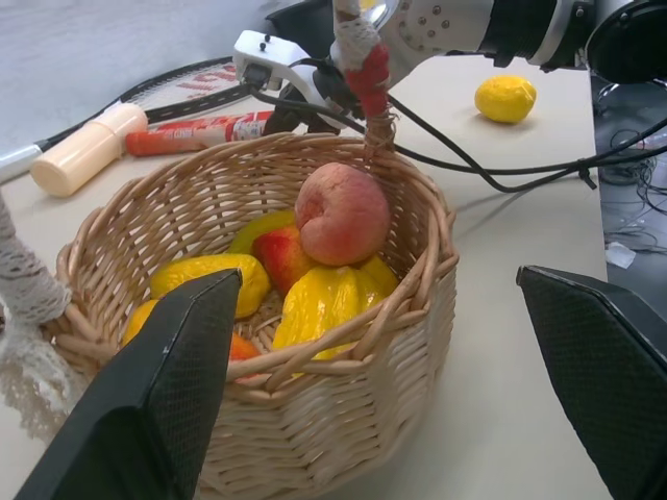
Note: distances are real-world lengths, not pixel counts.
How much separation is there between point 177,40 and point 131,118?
363 millimetres

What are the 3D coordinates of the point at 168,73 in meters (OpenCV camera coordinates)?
(-0.314, -0.340, 0.775)

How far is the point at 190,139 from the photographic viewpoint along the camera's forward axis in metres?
0.507

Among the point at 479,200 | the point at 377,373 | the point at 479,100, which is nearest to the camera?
the point at 377,373

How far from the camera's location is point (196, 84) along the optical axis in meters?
0.722

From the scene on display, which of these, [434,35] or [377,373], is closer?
[377,373]

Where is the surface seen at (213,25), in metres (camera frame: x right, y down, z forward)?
(-0.260, -0.491, 0.880)

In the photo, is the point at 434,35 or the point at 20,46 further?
the point at 20,46

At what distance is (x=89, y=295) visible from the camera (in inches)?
7.34

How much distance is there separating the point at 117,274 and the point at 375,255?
0.139 metres

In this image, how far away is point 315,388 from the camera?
0.127m

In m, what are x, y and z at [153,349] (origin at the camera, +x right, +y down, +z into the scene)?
(-0.028, 0.015, 0.064)

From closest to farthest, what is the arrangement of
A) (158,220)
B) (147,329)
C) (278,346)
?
(147,329) < (278,346) < (158,220)

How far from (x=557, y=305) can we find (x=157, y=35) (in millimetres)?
883

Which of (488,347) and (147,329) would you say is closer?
(147,329)

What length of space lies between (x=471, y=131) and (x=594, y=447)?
1.389ft

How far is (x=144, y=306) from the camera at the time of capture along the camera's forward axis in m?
0.223

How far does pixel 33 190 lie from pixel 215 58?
48.7 cm

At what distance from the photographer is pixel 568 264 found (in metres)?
0.271

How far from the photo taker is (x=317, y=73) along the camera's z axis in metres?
0.314

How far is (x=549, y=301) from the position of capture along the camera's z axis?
0.292ft

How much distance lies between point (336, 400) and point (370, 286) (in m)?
0.086

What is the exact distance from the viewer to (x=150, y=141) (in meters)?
0.514
